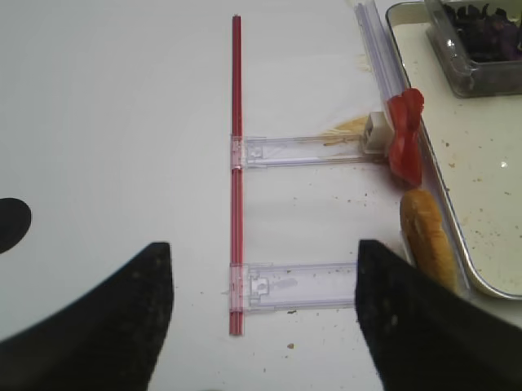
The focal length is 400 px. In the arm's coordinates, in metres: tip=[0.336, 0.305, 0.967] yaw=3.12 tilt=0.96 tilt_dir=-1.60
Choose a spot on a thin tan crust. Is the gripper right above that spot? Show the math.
Thin tan crust: at (421, 220)
Spot straight below the gripper: (260, 372)
Offset right in the image ≈ 0.105 m
Offset up in the image ≈ 0.076 m
Image right, in the arm's axes = (cos(yaw), sin(yaw)) = (cos(3.12), sin(3.12)) = (-1.000, 0.022)
Image up, in the arm's axes = (-sin(yaw), cos(yaw)) = (-0.022, -1.000)
Move = offset right * image right + offset up * image up = 0.105 * (-1.000, 0.022) + 0.076 * (-0.022, -1.000) = (-0.107, -0.074) m
Target = tip + move = (0.336, 0.305) + (-0.107, -0.074) = (0.229, 0.231) m
Distance to move = sqrt((-0.107)^2 + (-0.074)^2) = 0.130 m
Lined up (within 0.02 m)? 0.130 >= 0.02, so no
